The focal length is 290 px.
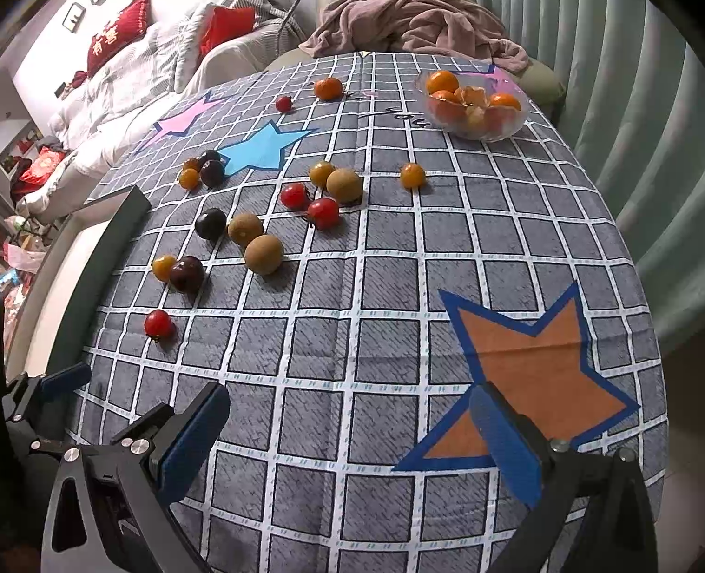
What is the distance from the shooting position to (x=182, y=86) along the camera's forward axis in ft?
2.77

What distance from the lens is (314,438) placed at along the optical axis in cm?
13.2

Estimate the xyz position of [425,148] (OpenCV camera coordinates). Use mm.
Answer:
(70, -132, 245)

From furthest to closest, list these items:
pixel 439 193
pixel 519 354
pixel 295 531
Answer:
pixel 439 193
pixel 519 354
pixel 295 531

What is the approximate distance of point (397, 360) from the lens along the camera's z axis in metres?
0.15

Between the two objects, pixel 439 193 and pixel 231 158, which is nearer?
pixel 439 193

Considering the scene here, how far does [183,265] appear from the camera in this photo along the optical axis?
0.18m

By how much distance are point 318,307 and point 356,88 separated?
35.4cm

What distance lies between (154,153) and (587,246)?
0.59 m

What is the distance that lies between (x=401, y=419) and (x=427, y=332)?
50mm

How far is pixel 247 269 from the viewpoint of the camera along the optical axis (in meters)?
0.20

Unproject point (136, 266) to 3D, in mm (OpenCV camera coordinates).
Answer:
(-205, -22, 216)

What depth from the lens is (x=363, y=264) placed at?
18.2 centimetres

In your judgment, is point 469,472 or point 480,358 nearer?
point 469,472

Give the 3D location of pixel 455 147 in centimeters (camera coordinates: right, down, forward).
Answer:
(10.0, -13.7, 24.4)

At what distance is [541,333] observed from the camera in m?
0.14

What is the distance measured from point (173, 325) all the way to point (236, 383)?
0.245 feet

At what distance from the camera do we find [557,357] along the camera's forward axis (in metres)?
0.13

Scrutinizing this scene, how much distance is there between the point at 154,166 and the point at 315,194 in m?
0.31

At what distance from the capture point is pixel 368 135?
10.45 inches

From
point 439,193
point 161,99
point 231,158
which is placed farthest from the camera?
point 161,99

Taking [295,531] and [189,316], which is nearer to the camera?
[295,531]

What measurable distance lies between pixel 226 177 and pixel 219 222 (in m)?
0.09
